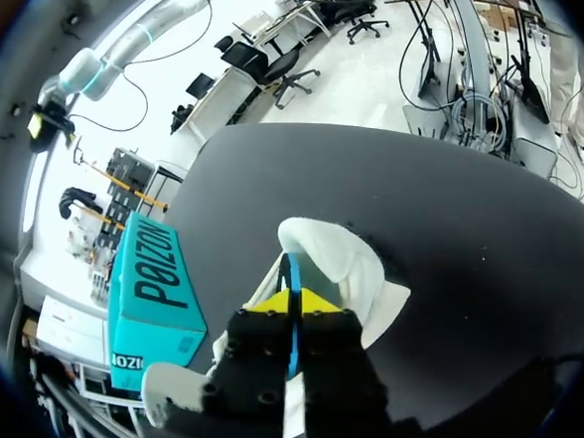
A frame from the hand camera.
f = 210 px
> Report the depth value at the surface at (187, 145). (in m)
2.53m
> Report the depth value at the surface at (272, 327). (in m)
0.07m
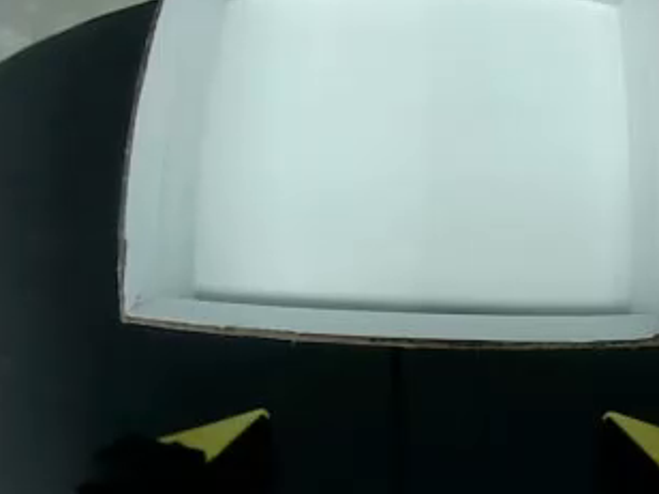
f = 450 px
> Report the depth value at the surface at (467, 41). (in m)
0.34m
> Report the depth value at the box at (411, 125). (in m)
0.35m
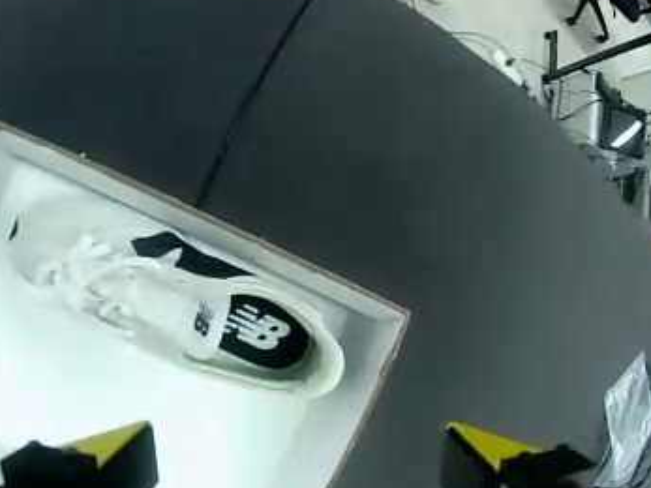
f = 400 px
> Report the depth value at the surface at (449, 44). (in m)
0.47m
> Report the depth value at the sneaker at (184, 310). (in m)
0.26m
